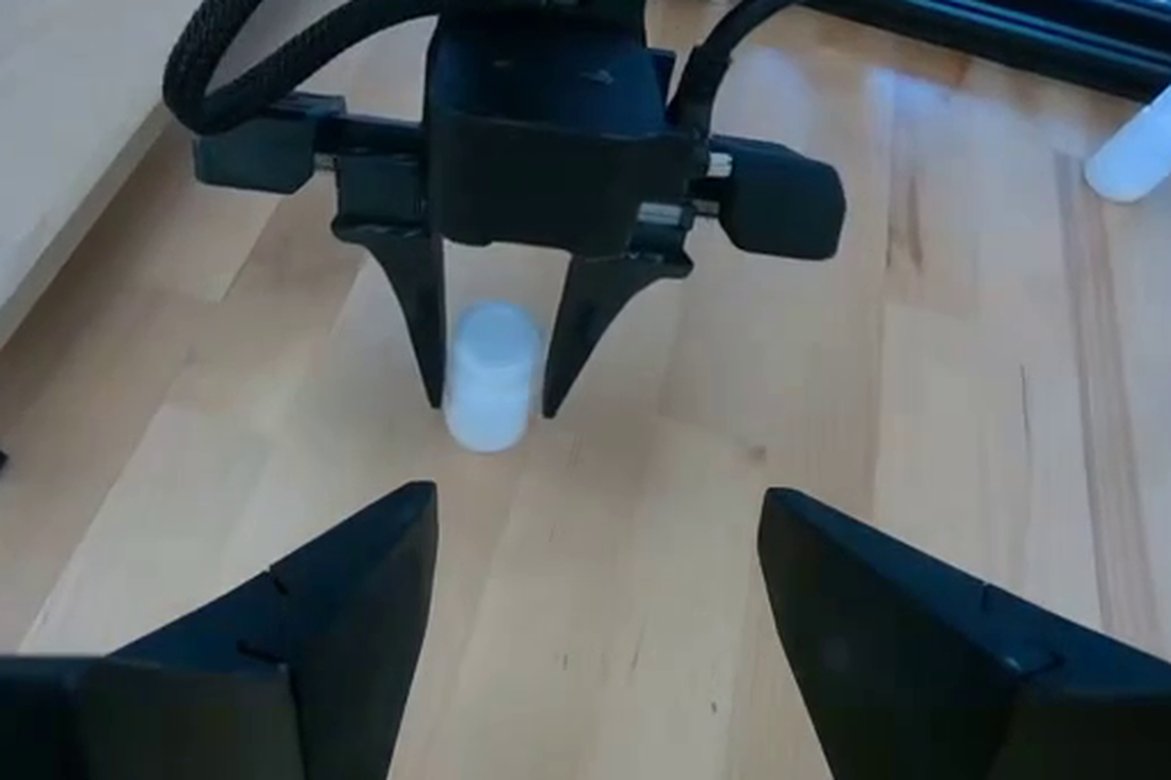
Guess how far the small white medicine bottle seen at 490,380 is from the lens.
Approximately 24.8 cm.
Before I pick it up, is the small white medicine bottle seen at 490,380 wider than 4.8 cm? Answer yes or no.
No.
